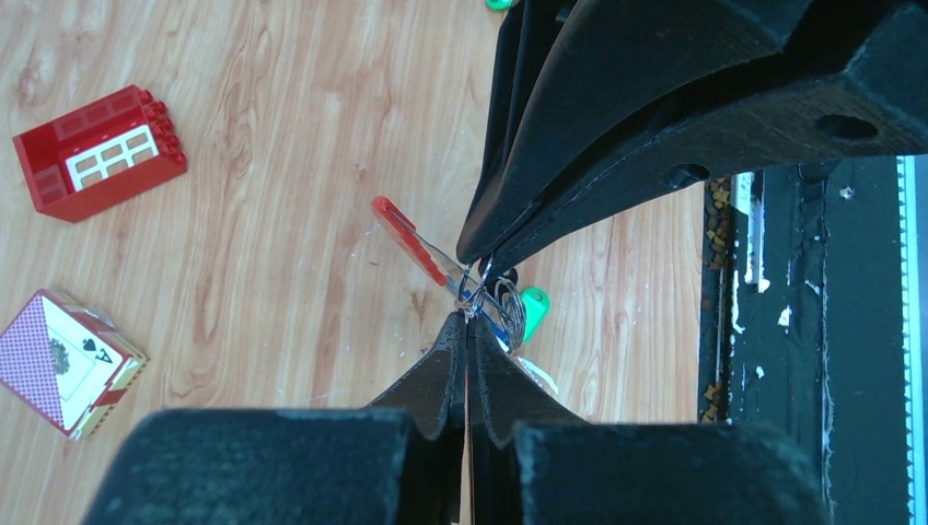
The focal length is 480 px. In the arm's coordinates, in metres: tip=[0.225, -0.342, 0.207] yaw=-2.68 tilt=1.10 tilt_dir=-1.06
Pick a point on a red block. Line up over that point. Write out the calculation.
Red block: at (97, 155)
Spot straight below the gripper: (490, 348)
Offset right in the picture ≈ -0.316 m
Offset up in the picture ≈ 0.147 m
Picture right, in the arm's axes = (cos(yaw), sin(yaw)) = (cos(-2.68), sin(-2.68)) = (-0.895, -0.445)
Picture up, in the arm's axes = (-sin(yaw), cos(yaw)) = (0.445, -0.895)
Move = offset right * picture right + offset up * picture up = -0.316 * (-0.895, -0.445) + 0.147 * (0.445, -0.895) = (0.348, 0.009) m
New position = tip + move = (0.225, -0.342) + (0.348, 0.009) = (0.573, -0.333) m
Distance to move = sqrt(0.348^2 + 0.009^2) = 0.348 m
Lined up before moving (within 0.02 m)? 0.348 >= 0.02, so no
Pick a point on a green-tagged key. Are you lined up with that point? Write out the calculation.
Green-tagged key: at (536, 300)
Spot straight below the gripper: (490, 348)
Offset right in the picture ≈ 0.033 m
Offset up in the picture ≈ 0.034 m
Picture right, in the arm's axes = (cos(yaw), sin(yaw)) = (cos(-2.68), sin(-2.68)) = (-0.895, -0.445)
Picture up, in the arm's axes = (-sin(yaw), cos(yaw)) = (0.445, -0.895)
Move = offset right * picture right + offset up * picture up = 0.033 * (-0.895, -0.445) + 0.034 * (0.445, -0.895) = (-0.014, -0.045) m
New position = tip + move = (0.225, -0.342) + (-0.014, -0.045) = (0.211, -0.387) m
Distance to move = sqrt((-0.014)^2 + (-0.045)^2) = 0.047 m
Lined up (within 0.02 m)? 0.047 >= 0.02, so no
